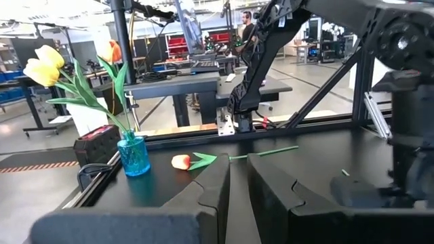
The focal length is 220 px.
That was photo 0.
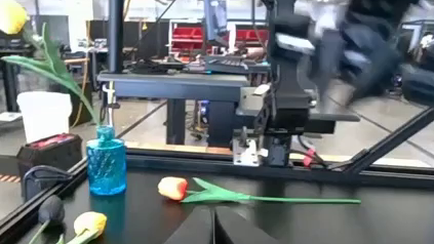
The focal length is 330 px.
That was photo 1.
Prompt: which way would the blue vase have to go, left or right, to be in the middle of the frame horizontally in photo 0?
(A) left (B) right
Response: (B)

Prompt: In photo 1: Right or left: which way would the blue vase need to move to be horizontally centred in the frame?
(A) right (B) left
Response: (A)

